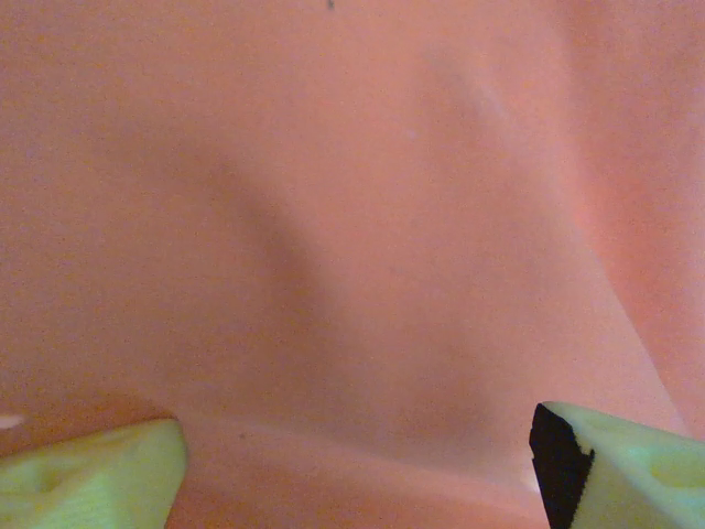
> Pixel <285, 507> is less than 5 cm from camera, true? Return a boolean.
False
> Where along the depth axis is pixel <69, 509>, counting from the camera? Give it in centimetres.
6.1 cm
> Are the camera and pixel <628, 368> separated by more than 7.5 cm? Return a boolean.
True
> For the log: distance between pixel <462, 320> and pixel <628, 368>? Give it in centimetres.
9.9 cm
